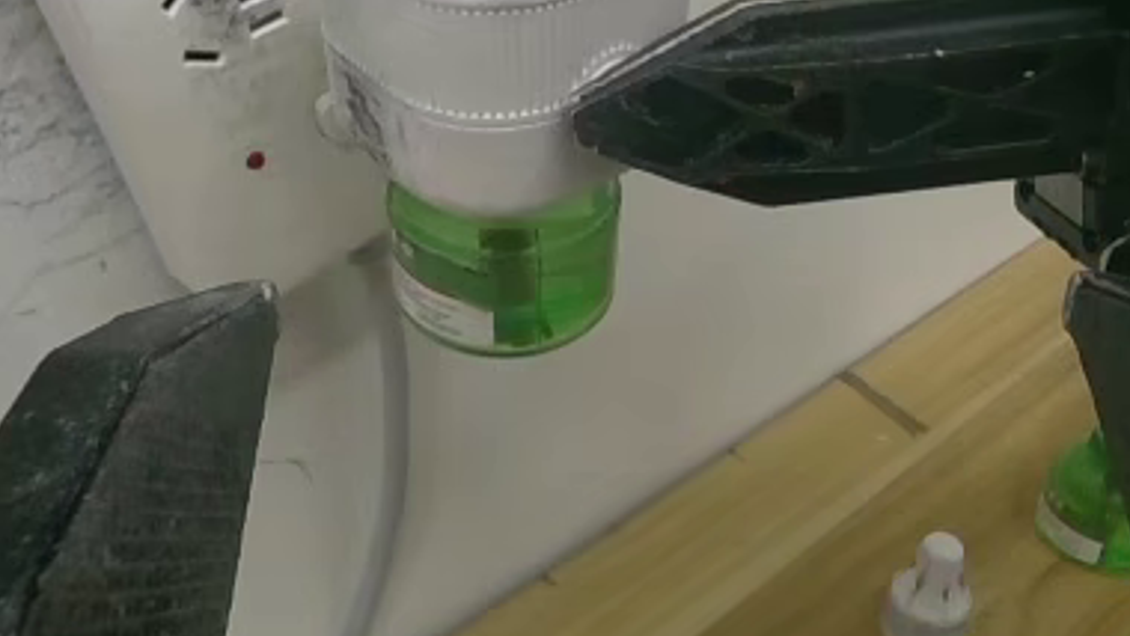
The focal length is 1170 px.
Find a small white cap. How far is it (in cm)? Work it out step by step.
Pixel: (929, 592)
Edge pixels: (887, 597), (970, 597)
Size in the image = 970 − 887 = 83 px
Actual size ≈ 2.5 cm
Distance from the camera = focal length × actual size ÷ size in the image = 1170 × 2.5 ÷ 83 = 35.2 cm
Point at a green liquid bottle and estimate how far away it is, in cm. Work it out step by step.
Pixel: (501, 268)
Edge pixels: (401, 270), (615, 264)
Size in the image = √((615 − 401)² + (270 − 264)²) = 214 px
Actual size ≈ 3.5 cm
Distance from the camera = focal length × actual size ÷ size in the image = 1170 × 3.5 ÷ 214 = 19.1 cm
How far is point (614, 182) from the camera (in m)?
0.18
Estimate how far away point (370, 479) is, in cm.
31.3
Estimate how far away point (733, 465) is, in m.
0.43
